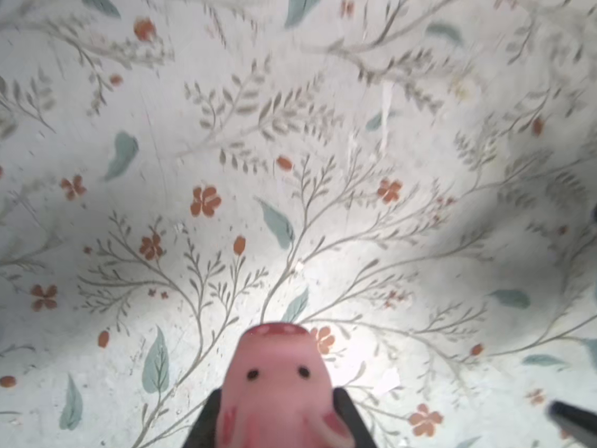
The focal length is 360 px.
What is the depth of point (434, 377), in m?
0.203
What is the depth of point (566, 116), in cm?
21.9
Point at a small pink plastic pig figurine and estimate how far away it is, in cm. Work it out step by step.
Location: (282, 431)
Edges: (217, 422), (344, 422)
Span in pixels = 344 - 217 = 127 px
Real span ≈ 2.7 cm
Depth = focal length * real span / span in pixels = 360 * 2.7 / 127 = 7.7 cm
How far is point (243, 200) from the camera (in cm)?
19.6
